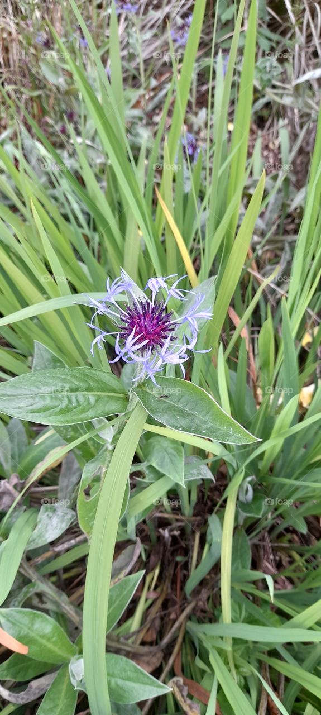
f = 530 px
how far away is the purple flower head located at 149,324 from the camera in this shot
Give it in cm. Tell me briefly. In camera coordinates, the purple flower head located at 149,324 has a depth of 22.8 cm.
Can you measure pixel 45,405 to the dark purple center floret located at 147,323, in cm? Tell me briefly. Pixel 45,405 and the dark purple center floret located at 147,323 are 5.6 cm apart.
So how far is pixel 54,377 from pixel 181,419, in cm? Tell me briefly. Taking depth into account, pixel 54,377 and pixel 181,419 are 5.3 cm apart.
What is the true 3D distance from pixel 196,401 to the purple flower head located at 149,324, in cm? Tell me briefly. Pixel 196,401 and the purple flower head located at 149,324 sit about 4.5 cm from each other.
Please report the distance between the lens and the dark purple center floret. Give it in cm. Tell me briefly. In this image, the depth of the dark purple center floret is roughly 22.8 cm.
